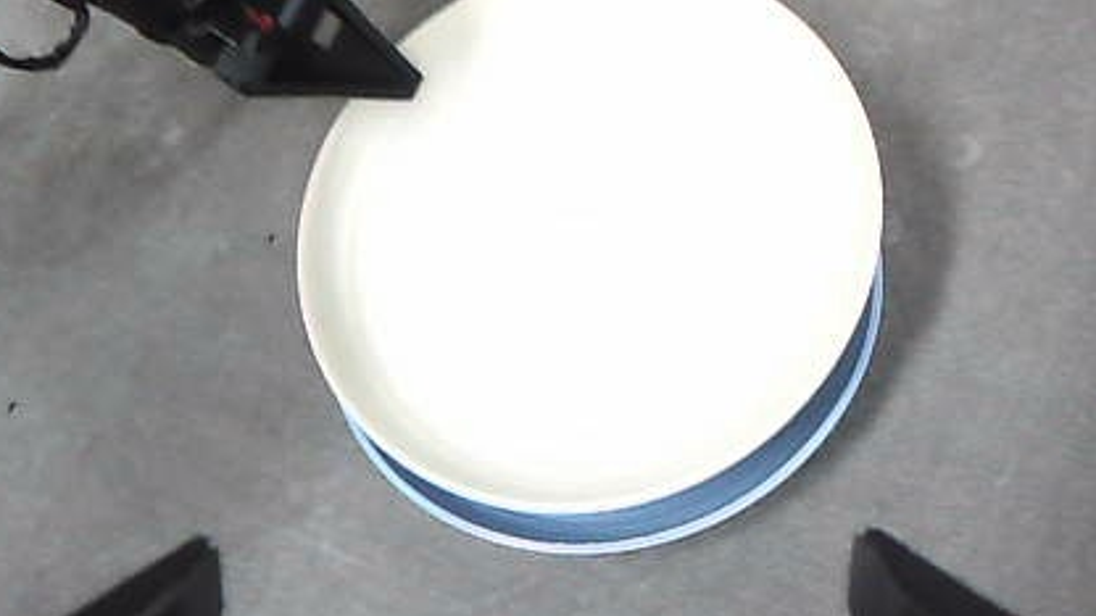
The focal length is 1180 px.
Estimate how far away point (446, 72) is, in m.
0.429
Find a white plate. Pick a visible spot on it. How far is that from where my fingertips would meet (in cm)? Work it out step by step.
Where the fingertips would meet: pixel (544, 573), depth ≈ 12.3 cm
White plate: pixel (586, 264), depth ≈ 41.0 cm
Ahead = object depth − fingertip depth = 41.0 − 12.3 = 28.7 cm
Right of the fingertips ≈ 1.7 cm
Down from the fingertips ≈ -3.8 cm
Straight-line distance = √(ahead² + right² + down²) = √(28.7² + 1.7² + (-3.8)²) = 29.0 cm
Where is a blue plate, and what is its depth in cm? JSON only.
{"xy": [657, 522], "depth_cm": 38.0}
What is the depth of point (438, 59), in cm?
43.0
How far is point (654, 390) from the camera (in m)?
0.388
